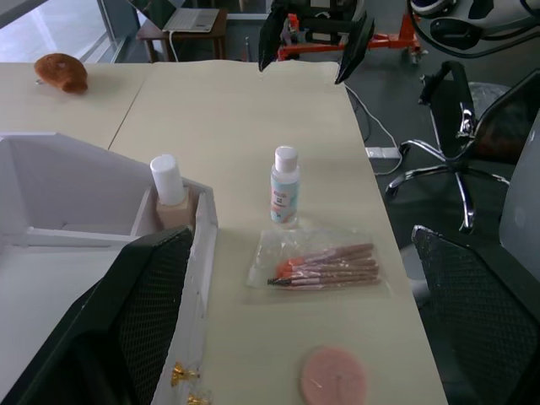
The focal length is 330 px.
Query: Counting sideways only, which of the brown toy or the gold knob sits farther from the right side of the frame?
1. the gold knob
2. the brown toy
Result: 2.
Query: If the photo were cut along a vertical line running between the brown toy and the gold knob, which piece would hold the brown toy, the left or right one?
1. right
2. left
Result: 2.
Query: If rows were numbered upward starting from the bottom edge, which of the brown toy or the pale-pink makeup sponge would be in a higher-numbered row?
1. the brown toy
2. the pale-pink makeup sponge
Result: 1.
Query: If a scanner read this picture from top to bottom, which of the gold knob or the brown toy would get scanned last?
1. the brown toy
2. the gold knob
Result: 2.
